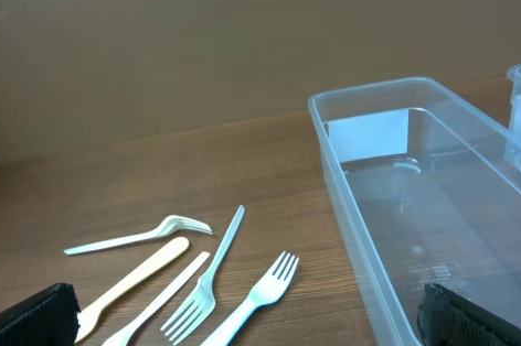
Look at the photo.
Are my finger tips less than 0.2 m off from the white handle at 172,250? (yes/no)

No

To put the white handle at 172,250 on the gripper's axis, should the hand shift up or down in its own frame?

Down

